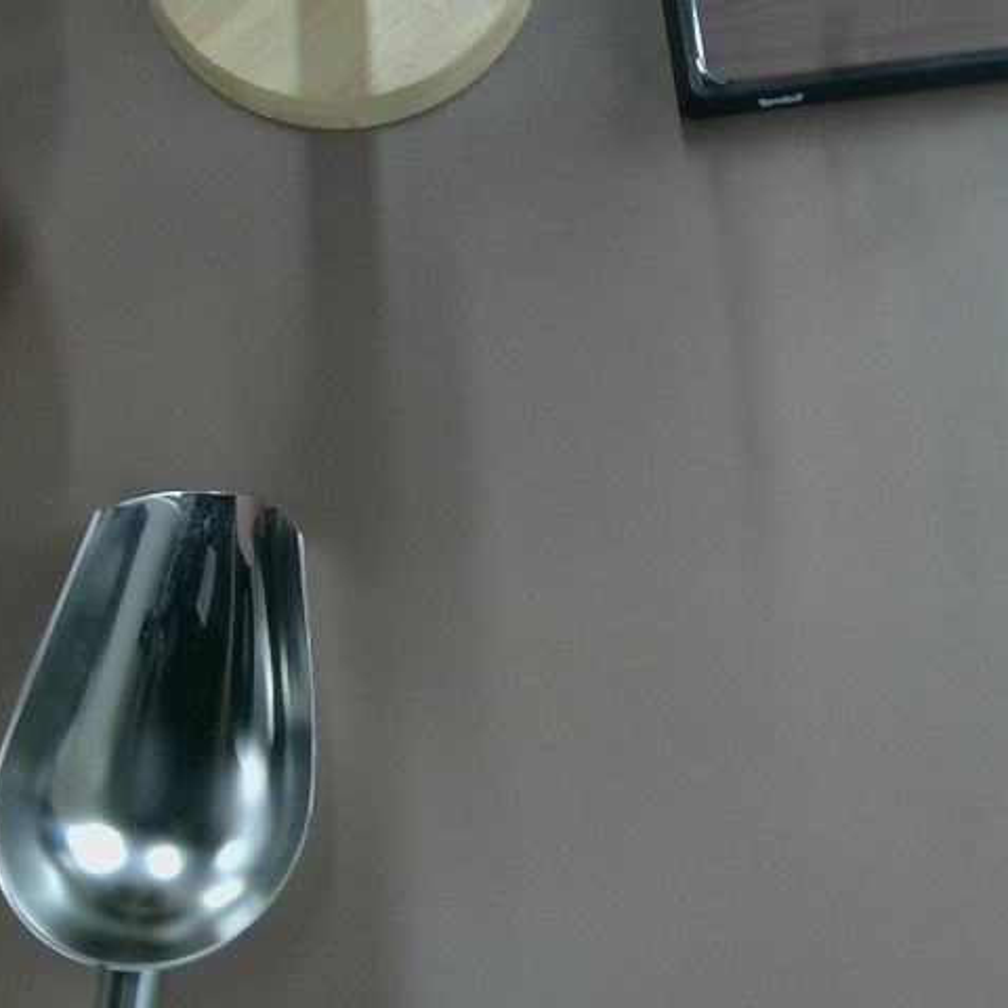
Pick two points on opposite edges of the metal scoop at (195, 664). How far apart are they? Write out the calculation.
Actual size ~ 14.9 cm
Edge pixels: (95, 965), (250, 499)
Apparent size = sqrt((250 - 95)**2 + (965 - 499)**2) = 491 px
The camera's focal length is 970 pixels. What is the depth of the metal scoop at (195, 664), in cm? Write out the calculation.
Distance = focal length * actual size / apparent size = 970 * 14.9 / 491 = 29.4 cm
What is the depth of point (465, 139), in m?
0.347
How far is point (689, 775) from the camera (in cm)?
32.8
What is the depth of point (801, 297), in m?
0.343
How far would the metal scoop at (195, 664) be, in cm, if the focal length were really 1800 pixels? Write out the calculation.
Distance = focal length * actual size / apparent size = 1800 * 14.9 / 491 = 54.6 cm
